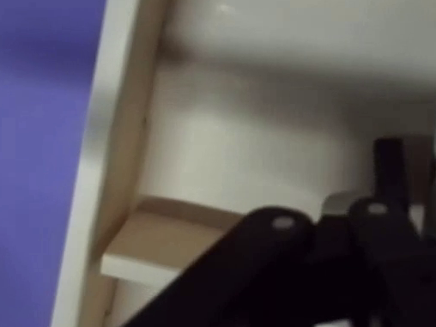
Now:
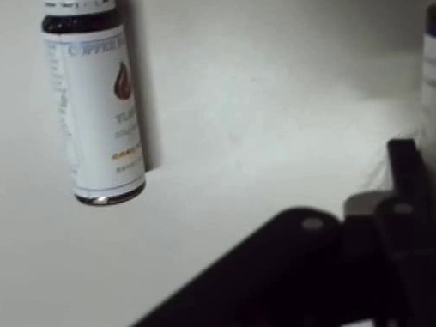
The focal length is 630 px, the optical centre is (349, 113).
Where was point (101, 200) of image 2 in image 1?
out of view
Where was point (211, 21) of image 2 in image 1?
out of view
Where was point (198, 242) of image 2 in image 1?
out of view
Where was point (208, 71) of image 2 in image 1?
out of view
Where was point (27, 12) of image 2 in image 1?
out of view
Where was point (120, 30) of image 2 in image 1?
out of view
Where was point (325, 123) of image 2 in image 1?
out of view
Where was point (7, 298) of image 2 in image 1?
out of view
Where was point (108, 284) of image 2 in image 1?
out of view
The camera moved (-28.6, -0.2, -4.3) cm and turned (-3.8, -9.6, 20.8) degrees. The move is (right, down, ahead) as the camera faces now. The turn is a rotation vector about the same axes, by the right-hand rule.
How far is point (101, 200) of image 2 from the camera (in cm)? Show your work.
Match in image 1: out of view, so can't triangulate
Depth by eye ≈ 21.0 cm
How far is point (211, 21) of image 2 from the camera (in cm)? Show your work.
Match in image 1: out of view, so can't triangulate
Depth by eye ≈ 20.7 cm
